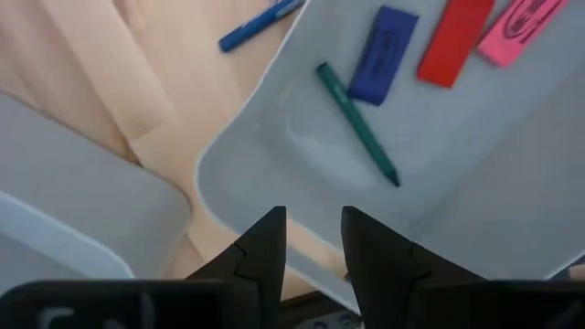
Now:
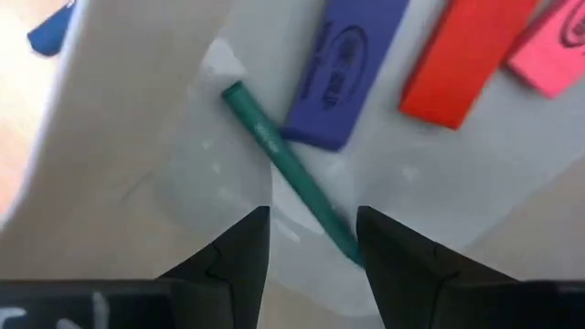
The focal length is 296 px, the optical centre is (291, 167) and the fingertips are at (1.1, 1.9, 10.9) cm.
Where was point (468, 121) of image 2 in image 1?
[457, 83]
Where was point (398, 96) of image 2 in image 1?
[416, 68]
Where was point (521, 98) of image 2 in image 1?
[487, 70]
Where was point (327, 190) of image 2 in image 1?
[373, 129]
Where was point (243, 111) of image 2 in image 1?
[327, 78]
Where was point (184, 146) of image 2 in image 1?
[292, 102]
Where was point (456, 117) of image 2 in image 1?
[450, 80]
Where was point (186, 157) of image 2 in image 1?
[292, 109]
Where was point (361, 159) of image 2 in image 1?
[397, 108]
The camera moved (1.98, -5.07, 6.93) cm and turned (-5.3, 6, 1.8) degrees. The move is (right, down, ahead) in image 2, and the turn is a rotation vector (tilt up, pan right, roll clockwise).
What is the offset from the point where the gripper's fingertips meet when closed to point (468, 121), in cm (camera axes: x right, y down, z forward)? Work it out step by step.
In image 1: (457, 83)
Lens distortion: small
With the camera's turn undone = (457, 83) rotated by (5.3, -6, -1.8) degrees = (420, 53)
Disparity in y = 53 - 121 = -68 px
Pixels from centre = 53 - 167 = -114 px
Depth = (focal length * move down - pixels from centre * move ahead) / disparity = (296 * (-5.07) - (-114) * 6.93) / (-68) = (-1500.72 - (-790.02)) / (-68) = -710.7 / (-68) = 10.5 cm
Right of the camera = (x - centre x) * depth / focal length = (468 - 291) * 10.5 / 296 = 6.3 cm
Down from the camera = (y - centre y) * depth / focal length = (121 - 167) * 10.5 / 296 = -1.6 cm
From the fingertips = (right, down, depth) - fingertips = (6.3, -1.6, 10.5) - (1.1, 1.9, 10.9) = (5.2, -3.5, -0.4) cm
Would closing now pinch that exact spot? no
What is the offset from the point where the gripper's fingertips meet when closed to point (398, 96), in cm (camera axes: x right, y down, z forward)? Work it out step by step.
In image 1: (416, 68)
Lens distortion: small
With the camera's turn undone = (416, 68) rotated by (5.3, -6, -1.8) degrees = (381, 37)
Disparity in y = 37 - 96 = -59 px
Pixels from centre = 37 - 167 = -130 px
Depth = (focal length * move down - pixels from centre * move ahead) / disparity = (296 * (-5.07) - (-130) * 6.93) / (-59) = (-1500.72 - (-900.9)) / (-59) = -599.82 / (-59) = 10.2 cm
Right of the camera = (x - centre x) * depth / focal length = (398 - 291) * 10.2 / 296 = 3.7 cm
Down from the camera = (y - centre y) * depth / focal length = (96 - 167) * 10.2 / 296 = -2.4 cm
From the fingertips = (right, down, depth) - fingertips = (3.7, -2.4, 10.2) - (1.1, 1.9, 10.9) = (2.6, -4.3, -0.7) cm
Would closing now pinch that exact spot? no
